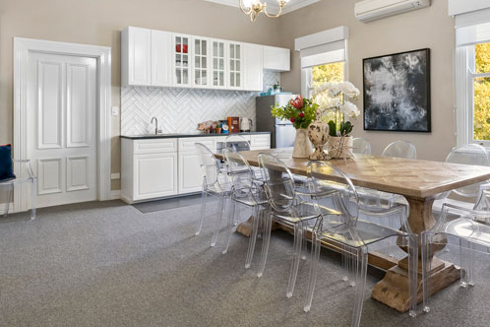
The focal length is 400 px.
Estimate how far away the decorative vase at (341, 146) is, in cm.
334.4
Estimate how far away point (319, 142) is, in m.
3.28
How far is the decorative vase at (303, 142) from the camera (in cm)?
352.3
